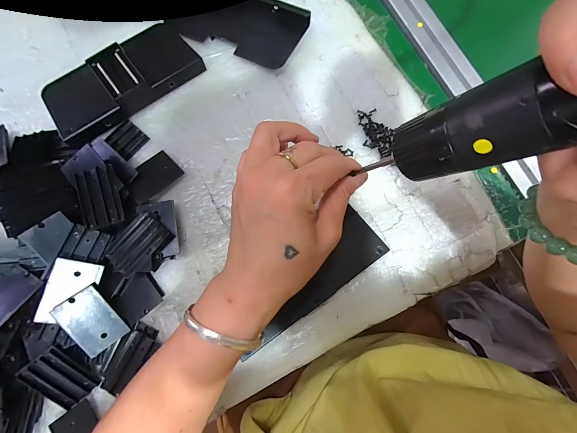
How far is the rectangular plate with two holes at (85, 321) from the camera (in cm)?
24.5
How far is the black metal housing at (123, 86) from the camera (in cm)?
30.1
